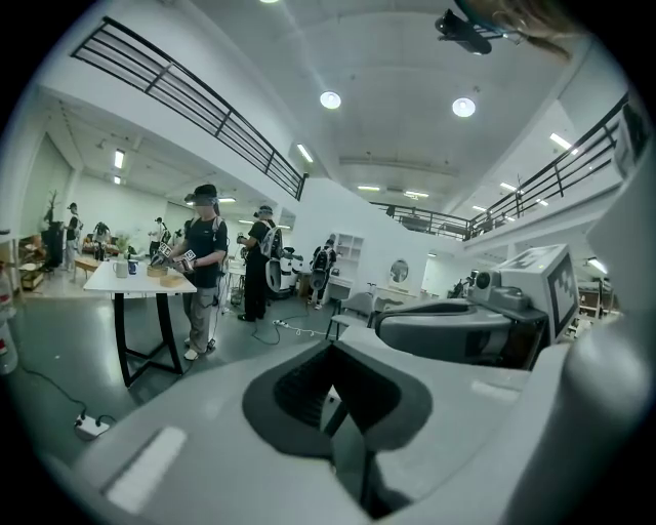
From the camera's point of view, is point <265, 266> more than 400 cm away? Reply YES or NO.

NO

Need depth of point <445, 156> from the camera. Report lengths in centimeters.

403 cm

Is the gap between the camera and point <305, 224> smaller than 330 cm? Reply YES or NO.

NO

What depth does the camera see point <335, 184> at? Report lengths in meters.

4.21 m

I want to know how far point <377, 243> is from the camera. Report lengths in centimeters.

376 cm

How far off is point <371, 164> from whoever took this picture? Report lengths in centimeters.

602 cm

